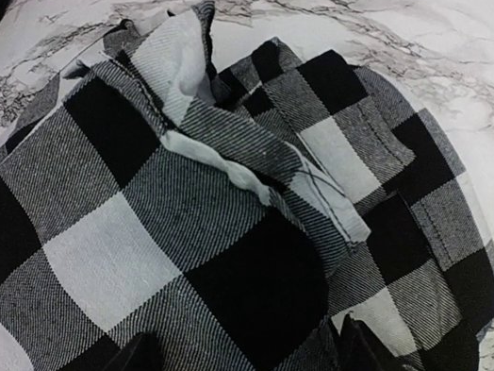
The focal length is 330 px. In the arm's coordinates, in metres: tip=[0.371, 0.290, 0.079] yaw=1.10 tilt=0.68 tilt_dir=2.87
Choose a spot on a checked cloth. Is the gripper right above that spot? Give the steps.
Checked cloth: at (257, 202)
Going straight down, the gripper lands at: (241, 348)
Gap right in the picture ≈ 0.005 m
Gap up in the picture ≈ 0.047 m
Picture right, in the arm's axes = (cos(yaw), sin(yaw)) = (cos(1.10), sin(1.10)) = (0.454, 0.891)
Picture up, in the arm's axes = (-sin(yaw), cos(yaw)) = (-0.891, 0.454)
Move = gap right × picture right + gap up × picture up = 0.005 × (0.454, 0.891) + 0.047 × (-0.891, 0.454) = (-0.040, 0.026) m
Goal = tip + move = (0.371, 0.290) + (-0.040, 0.026) = (0.331, 0.316) m
Length of the move = √((-0.040)² + 0.026²) = 0.048 m
Lined up (within 0.02 m)? 0.048 ≥ 0.02, so no
